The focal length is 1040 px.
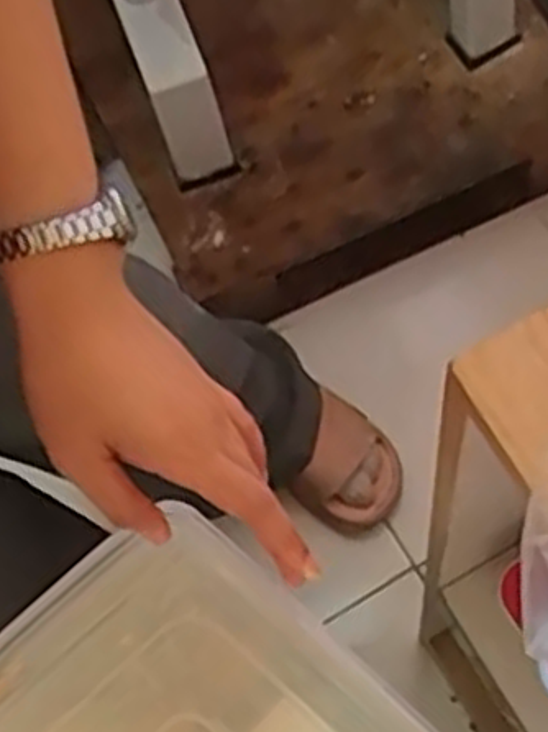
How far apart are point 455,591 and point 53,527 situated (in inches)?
14.40

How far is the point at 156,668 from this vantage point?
1.781 feet

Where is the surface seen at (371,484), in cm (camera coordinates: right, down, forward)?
(10.3, 12.6, 109.6)

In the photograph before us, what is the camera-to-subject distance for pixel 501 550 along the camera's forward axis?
723 millimetres

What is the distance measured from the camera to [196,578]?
561 millimetres

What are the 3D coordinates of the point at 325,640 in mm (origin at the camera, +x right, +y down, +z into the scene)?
(27, 147, 545)

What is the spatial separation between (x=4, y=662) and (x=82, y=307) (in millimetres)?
191

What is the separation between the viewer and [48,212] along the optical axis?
42.2cm

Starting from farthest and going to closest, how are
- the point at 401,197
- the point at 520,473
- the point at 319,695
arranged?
1. the point at 401,197
2. the point at 319,695
3. the point at 520,473

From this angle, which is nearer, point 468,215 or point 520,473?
point 520,473

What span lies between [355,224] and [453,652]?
0.527 meters

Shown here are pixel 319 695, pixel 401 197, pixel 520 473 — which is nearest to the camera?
pixel 520 473

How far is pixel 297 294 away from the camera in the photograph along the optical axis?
1.264 m

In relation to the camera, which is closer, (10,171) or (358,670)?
(10,171)

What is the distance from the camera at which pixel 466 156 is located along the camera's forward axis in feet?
3.832

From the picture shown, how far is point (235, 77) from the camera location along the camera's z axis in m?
1.222

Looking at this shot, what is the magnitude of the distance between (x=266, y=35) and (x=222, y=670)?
85.9cm

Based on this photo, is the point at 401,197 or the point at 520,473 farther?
the point at 401,197

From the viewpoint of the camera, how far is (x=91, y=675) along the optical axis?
54.6 cm

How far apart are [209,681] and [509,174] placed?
2.600 feet

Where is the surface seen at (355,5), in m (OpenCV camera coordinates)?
(0.097, -0.391, 1.248)

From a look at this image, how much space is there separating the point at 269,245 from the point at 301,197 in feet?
0.196

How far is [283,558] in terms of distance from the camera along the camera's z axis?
0.445 m
